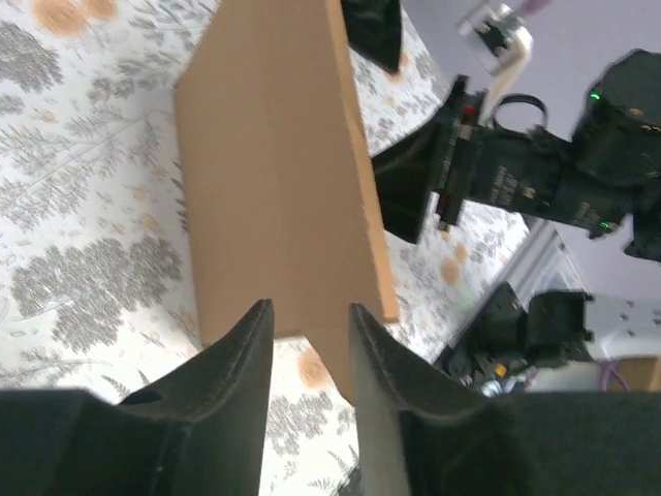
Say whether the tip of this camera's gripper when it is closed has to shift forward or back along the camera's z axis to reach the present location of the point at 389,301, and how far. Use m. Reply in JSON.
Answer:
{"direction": "forward", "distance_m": 0.077}

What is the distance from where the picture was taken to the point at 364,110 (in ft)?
1.975

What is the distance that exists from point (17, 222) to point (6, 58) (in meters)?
0.142

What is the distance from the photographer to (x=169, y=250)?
0.404 m

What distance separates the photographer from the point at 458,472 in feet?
0.140

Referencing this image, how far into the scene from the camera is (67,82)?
0.385 metres

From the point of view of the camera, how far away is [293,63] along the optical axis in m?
0.271

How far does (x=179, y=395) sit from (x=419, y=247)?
1.812ft

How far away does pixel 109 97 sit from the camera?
405 mm

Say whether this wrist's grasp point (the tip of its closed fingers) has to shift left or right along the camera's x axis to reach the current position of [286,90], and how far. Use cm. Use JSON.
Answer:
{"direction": "left", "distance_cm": 2.2}

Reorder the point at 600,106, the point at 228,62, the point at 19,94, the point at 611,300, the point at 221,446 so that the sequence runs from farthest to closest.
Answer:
the point at 611,300, the point at 19,94, the point at 228,62, the point at 600,106, the point at 221,446

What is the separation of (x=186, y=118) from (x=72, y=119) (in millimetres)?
96

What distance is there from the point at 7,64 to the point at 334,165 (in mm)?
314

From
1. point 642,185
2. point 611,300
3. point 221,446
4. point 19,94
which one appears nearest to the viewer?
point 221,446

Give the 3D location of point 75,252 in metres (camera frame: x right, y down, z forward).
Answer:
(-0.210, 0.004, 0.358)

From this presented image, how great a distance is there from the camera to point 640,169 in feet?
0.873

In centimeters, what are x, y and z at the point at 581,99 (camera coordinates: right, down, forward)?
(38.6, -22.8, 68.9)

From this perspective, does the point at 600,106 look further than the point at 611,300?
No

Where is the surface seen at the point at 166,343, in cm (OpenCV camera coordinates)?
(-14.4, 8.4, 38.3)

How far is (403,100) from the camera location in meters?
0.658

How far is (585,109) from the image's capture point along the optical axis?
0.266 metres

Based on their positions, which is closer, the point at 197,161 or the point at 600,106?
the point at 600,106

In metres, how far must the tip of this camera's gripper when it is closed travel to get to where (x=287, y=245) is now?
0.134

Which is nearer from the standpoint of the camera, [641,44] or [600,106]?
[600,106]

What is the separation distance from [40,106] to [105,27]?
0.109 meters

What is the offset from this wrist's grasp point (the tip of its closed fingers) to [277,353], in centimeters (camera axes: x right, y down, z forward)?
(-4.8, 8.6, 29.4)

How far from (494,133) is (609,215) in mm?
96
